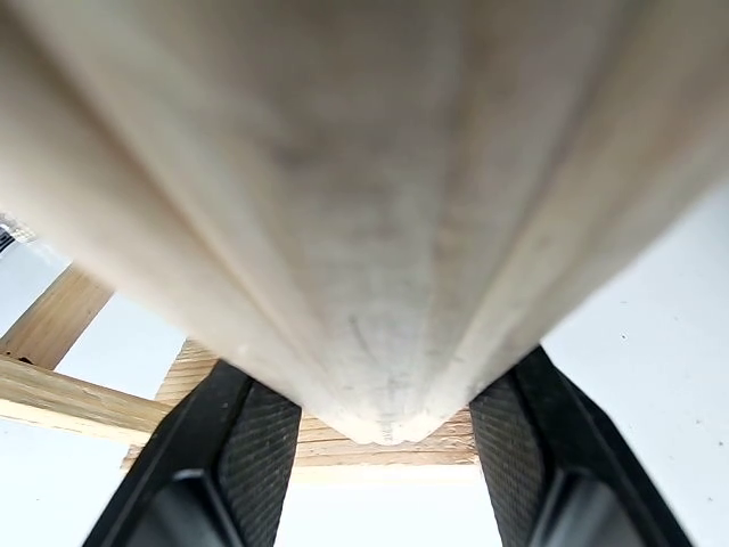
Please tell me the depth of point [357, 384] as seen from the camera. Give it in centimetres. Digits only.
6.8
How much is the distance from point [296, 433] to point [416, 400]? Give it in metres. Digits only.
0.031
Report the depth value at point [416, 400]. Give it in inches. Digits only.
2.9
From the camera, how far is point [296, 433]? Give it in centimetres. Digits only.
8.2
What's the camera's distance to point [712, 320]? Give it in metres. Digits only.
0.234
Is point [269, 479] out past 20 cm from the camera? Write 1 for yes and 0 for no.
0
